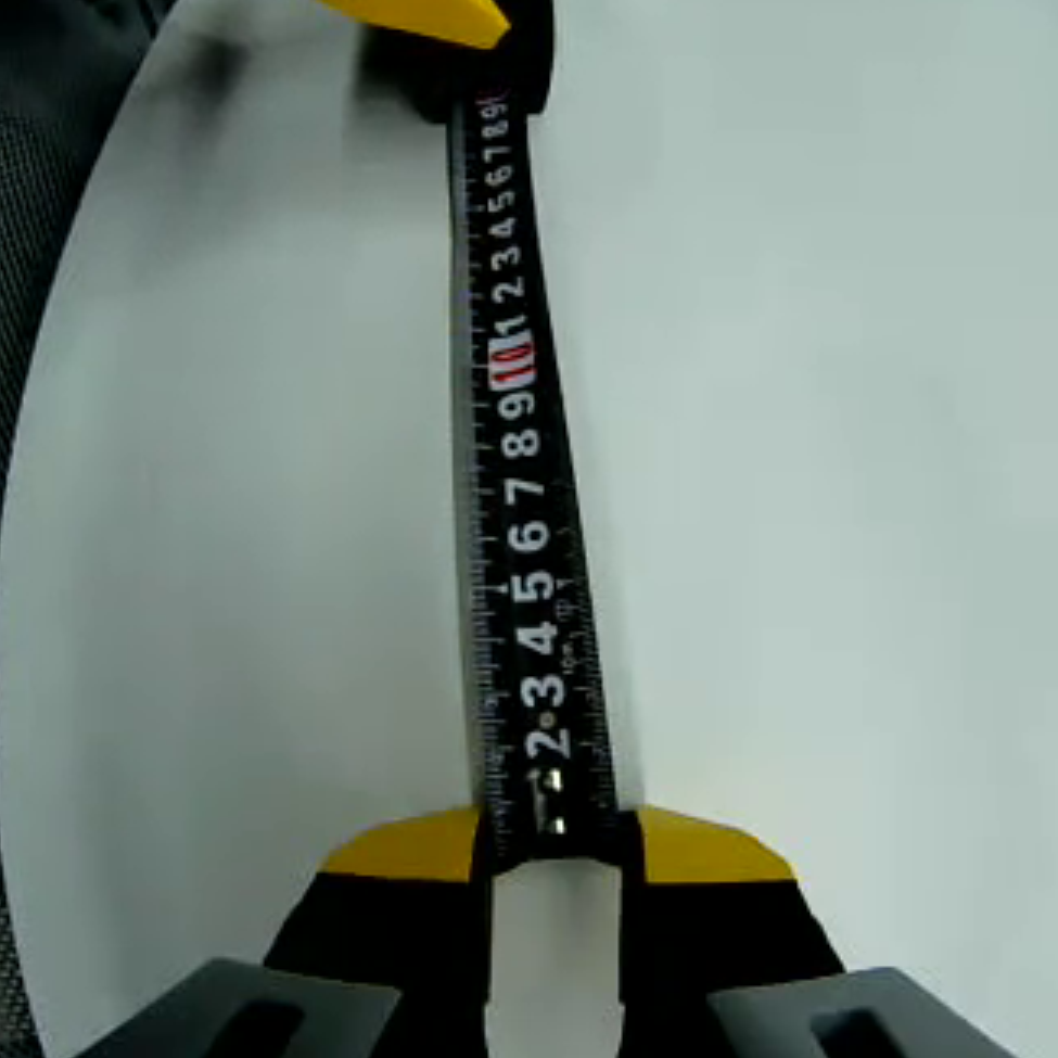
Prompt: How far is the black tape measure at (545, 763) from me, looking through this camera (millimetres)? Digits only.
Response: 110

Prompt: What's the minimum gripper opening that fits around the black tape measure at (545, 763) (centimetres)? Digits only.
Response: 2.0

